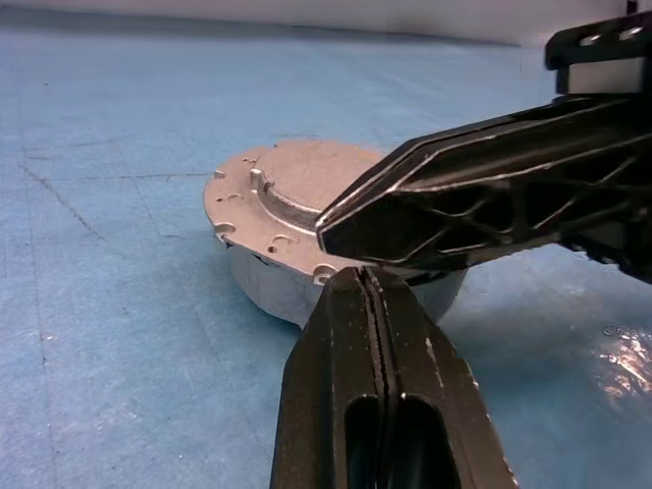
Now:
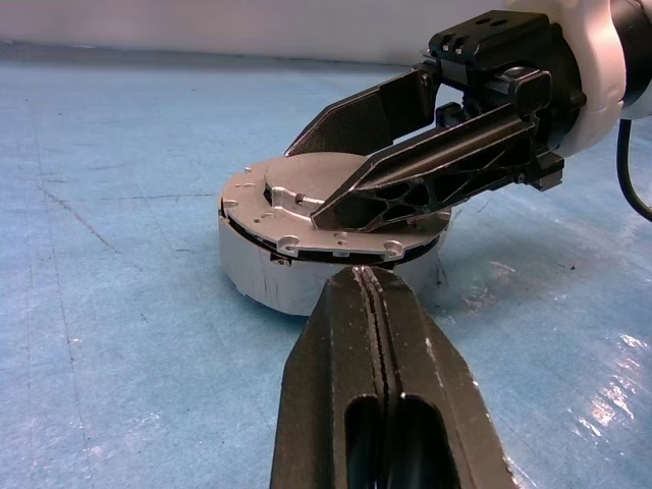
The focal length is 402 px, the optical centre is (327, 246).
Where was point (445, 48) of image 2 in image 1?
moved
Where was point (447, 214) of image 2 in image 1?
moved
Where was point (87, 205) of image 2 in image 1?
[70, 185]
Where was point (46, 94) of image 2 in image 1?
[32, 62]
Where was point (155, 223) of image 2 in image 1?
[142, 206]
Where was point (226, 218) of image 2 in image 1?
moved
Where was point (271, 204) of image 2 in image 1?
moved
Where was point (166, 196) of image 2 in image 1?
[156, 175]
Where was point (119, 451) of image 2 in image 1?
[91, 467]
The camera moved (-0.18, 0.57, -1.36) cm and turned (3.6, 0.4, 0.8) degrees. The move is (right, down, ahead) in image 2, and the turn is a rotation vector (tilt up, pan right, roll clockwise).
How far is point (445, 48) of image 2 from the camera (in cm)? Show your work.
In image 1: it moved, so can't triangulate
Depth ≈ 14.9 cm
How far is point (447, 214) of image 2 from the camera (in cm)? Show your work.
In image 1: it moved, so can't triangulate
Depth ≈ 15.1 cm
